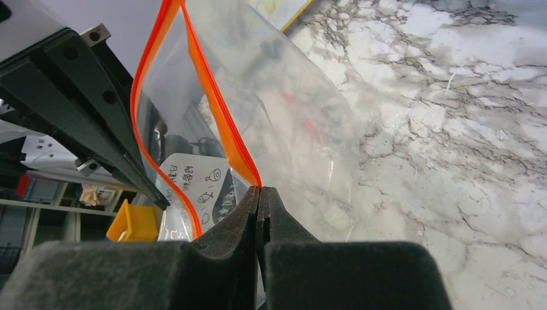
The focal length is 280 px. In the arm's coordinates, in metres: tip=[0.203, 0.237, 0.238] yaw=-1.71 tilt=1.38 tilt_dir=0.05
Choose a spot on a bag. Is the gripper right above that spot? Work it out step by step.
Bag: at (303, 129)
Spot straight below the gripper: (416, 234)
Error right in the picture ≈ -0.139 m
Error up in the picture ≈ 0.182 m
Picture right, in the arm's axes = (cos(yaw), sin(yaw)) = (cos(-1.71), sin(-1.71)) = (-0.139, -0.990)
Picture up, in the arm's axes = (-sin(yaw), cos(yaw)) = (0.990, -0.139)
Move = error right · picture right + error up · picture up = -0.139 · (-0.139, -0.990) + 0.182 · (0.990, -0.139) = (0.200, 0.112) m
New position = tip + move = (0.203, 0.237) + (0.200, 0.112) = (0.403, 0.349) m
Distance to move = √(0.200² + 0.112²) = 0.229 m
Lined up (within 0.02 m)? 0.229 ≥ 0.02, so no
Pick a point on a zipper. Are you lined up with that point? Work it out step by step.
Zipper: at (225, 115)
Spot straight below the gripper: (416, 234)
Error right in the picture ≈ 0.001 m
Error up in the picture ≈ 0.035 m
Picture right, in the arm's axes = (cos(yaw), sin(yaw)) = (cos(-1.71), sin(-1.71)) = (-0.139, -0.990)
Picture up, in the arm's axes = (-sin(yaw), cos(yaw)) = (0.990, -0.139)
Move = error right · picture right + error up · picture up = 0.001 · (-0.139, -0.990) + 0.035 · (0.990, -0.139) = (0.035, -0.006) m
New position = tip + move = (0.203, 0.237) + (0.035, -0.006) = (0.238, 0.231) m
Distance to move = √(0.035² + (-0.006)²) = 0.036 m
Lined up (within 0.02 m)? 0.036 ≥ 0.02, so no
